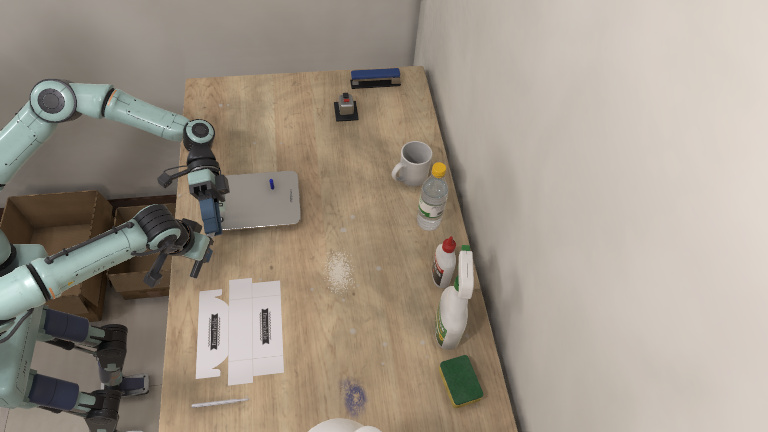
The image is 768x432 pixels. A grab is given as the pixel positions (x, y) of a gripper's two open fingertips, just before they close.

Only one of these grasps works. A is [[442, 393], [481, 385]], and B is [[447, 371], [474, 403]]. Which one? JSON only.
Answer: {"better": "A", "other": "too_narrow"}

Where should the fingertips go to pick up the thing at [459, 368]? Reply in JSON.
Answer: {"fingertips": [[443, 398], [483, 388]]}

